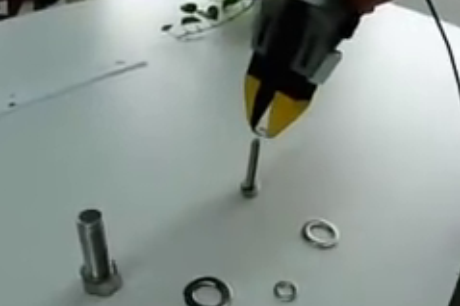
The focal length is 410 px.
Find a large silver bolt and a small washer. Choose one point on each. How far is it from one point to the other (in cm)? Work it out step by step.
Large silver bolt: pixel (101, 280), depth ≈ 28.5 cm
Small washer: pixel (216, 283), depth ≈ 30.4 cm
Gap in the image plane ≈ 8.4 cm
Depth gap = 30.4 − 28.5 = 1.9 cm
Straight-line distance = √(gap in the image plane² + depth gap²) = √(8.4² + 1.9²) = 8.6 cm
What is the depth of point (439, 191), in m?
0.427
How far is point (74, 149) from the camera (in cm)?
44.8
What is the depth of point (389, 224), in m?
0.375
